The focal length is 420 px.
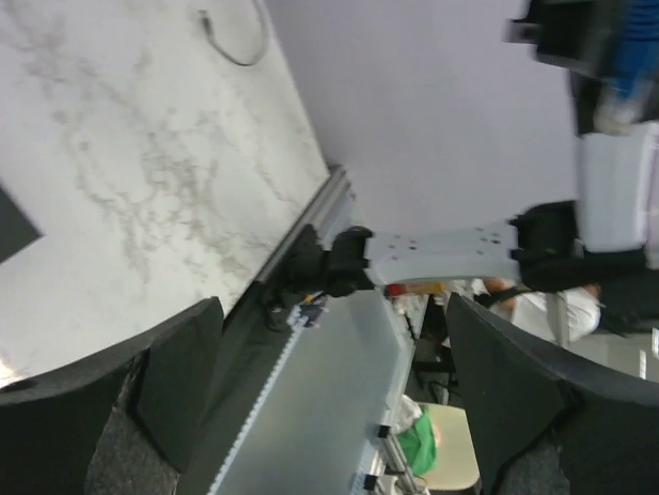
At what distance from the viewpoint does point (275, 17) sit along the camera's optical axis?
0.728 meters

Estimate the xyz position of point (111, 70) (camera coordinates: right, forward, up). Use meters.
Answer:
(-0.222, 0.425, 0.181)

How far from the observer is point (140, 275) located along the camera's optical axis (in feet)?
1.424

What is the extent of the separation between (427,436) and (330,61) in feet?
5.228

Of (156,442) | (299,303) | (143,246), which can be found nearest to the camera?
(156,442)

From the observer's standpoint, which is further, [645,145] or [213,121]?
[213,121]

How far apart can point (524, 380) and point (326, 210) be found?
72.7 cm

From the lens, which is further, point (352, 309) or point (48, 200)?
point (352, 309)

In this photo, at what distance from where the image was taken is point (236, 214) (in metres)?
0.578

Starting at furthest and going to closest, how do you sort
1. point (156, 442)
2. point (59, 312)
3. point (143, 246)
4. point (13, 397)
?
point (143, 246), point (59, 312), point (156, 442), point (13, 397)

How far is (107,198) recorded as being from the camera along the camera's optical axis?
40.9 centimetres

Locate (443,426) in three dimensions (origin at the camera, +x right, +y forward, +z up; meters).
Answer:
(0.517, 1.875, -0.807)

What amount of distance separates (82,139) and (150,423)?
382 mm

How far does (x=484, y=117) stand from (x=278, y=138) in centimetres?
36.5

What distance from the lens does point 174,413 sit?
0.106 meters

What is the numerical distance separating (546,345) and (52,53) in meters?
0.455

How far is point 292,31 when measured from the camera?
2.449ft

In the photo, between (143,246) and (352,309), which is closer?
(143,246)

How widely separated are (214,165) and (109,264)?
198 millimetres

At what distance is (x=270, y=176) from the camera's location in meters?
0.657

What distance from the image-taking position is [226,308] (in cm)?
54.5

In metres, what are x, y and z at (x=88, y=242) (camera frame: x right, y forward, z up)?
(-0.224, 0.389, 0.005)

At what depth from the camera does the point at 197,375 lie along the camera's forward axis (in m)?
0.122
